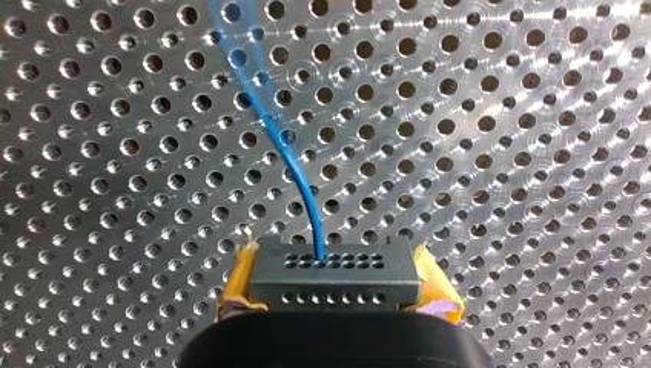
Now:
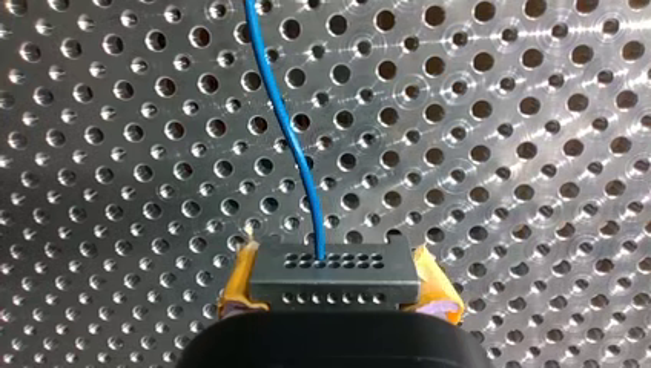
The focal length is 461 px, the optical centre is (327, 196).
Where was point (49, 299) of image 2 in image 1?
out of view
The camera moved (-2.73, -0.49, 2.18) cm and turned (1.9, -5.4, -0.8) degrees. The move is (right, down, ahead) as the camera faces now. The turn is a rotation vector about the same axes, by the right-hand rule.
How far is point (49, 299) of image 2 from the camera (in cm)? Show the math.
In image 1: out of view, so can't triangulate
Depth ≈ 26.2 cm
